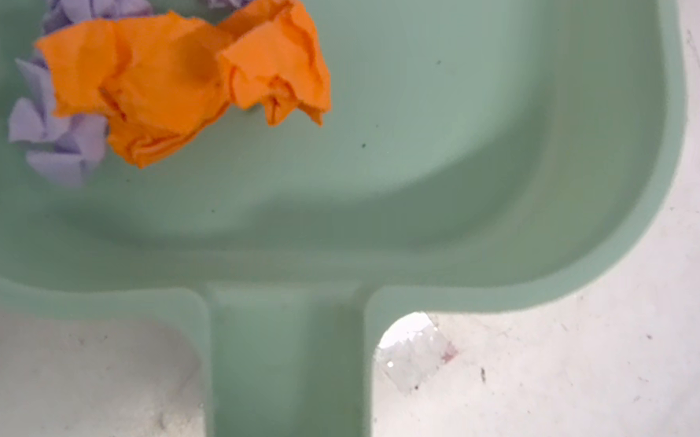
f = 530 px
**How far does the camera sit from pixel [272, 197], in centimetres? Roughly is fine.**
12 centimetres

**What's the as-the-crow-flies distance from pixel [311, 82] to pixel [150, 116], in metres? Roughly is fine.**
0.03 metres

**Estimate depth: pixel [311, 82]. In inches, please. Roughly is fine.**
4 inches

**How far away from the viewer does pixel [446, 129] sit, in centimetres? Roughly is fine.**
13 centimetres

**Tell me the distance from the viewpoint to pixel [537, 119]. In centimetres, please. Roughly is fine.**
13 centimetres

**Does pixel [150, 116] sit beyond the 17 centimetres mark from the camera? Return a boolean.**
false

